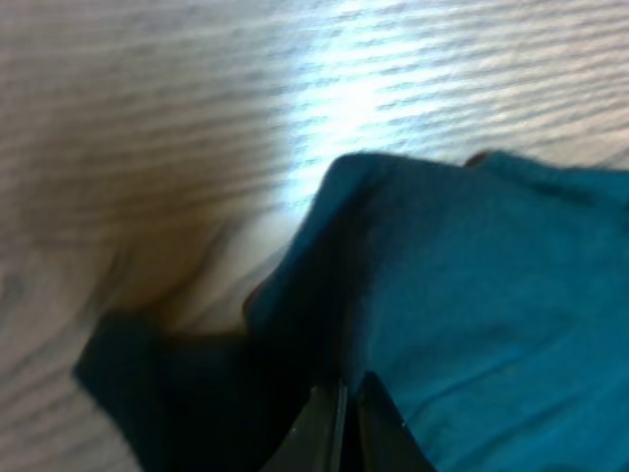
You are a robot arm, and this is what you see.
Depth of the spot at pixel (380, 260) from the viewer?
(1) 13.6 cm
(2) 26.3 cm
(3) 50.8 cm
(1)

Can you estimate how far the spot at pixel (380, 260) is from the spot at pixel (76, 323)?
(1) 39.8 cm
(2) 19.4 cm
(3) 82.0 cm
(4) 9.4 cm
(4)

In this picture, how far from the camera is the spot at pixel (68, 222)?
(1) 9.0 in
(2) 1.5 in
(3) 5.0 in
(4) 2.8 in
(3)

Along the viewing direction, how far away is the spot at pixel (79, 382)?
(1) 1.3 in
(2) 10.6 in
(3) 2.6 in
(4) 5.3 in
(4)

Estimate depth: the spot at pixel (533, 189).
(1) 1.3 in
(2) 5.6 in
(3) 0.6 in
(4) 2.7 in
(2)

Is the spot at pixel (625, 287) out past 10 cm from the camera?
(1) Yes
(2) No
(1)

